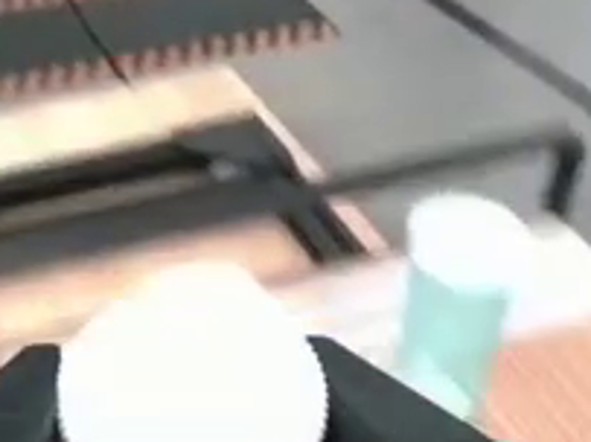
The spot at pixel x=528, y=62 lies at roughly 269cm from the camera.
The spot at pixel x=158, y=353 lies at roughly 9cm from the camera.
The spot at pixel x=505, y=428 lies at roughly 27cm from the camera.
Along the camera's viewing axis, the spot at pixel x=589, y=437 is 27cm out.
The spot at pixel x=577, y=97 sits 255cm from the camera.
